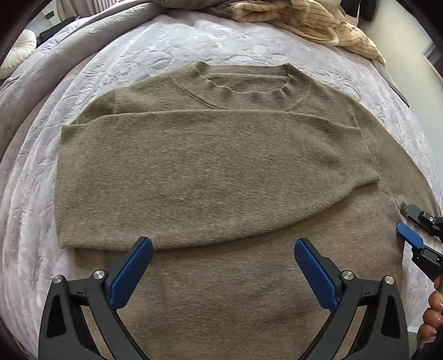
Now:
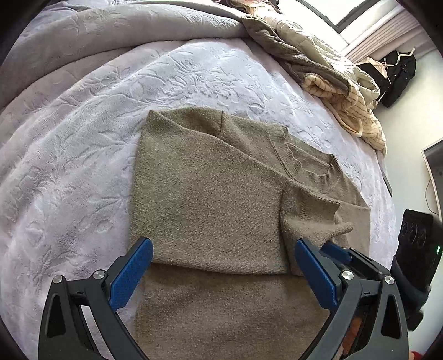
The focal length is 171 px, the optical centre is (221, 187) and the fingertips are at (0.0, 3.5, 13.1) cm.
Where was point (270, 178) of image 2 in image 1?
[174, 121]
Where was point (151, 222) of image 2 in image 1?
[60, 214]
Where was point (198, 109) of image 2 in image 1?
[94, 101]
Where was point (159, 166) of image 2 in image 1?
[65, 167]
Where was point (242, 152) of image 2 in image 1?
[136, 112]
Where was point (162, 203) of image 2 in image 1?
[65, 196]
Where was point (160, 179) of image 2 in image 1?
[65, 177]
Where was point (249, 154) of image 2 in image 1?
[147, 110]
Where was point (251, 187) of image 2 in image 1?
[148, 142]
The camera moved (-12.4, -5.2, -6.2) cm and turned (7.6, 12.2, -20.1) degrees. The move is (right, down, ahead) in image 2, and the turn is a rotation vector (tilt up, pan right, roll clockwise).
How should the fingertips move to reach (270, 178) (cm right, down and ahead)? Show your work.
In image 1: (174, 121)
Lens distortion: small
With the camera's turn undone = (174, 121) rotated by (-7.6, -12.2, 20.1) degrees = (159, 124)
Parallax in x = 159 - 270 = -111 px
Pixels from centre = 159 - 221 = -62 px
Depth = (focal length × move right - pixels from centre × move ahead) / parallax = (171 × (-12.4) - (-62) × (-6.2)) / (-111) = (-2120.4 - 384.4) / (-111) = -2504.8 / (-111) = 22.6 cm
Right of the camera = (x - centre x) × depth / focal length = (270 - 221) × 22.6 / 171 = 6.5 cm
Down from the camera = (y - centre y) × depth / focal length = (178 - 187) × 22.6 / 171 = -1.2 cm
From the fingertips = (right, down, depth) - fingertips = (6.5, -1.2, 22.6) - (0.0, 3.5, 13.1) = (6.5, -4.7, 9.5) cm
Would the fingertips close on that exact spot? no
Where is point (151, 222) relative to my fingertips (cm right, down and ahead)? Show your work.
In image 1: (60, 214)
Lens distortion: too large to triangulate
Estimated depth ≈ 14.2 cm
Right of the camera ≈ -6.3 cm
Down from the camera ≈ 3.1 cm
From the fingertips = (right, down, depth) - fingertips = (-6.3, 3.1, 14.2) - (0.0, 3.5, 13.1) = (-6.3, -0.4, 1.1) cm
Would the fingertips close on that exact spot? no
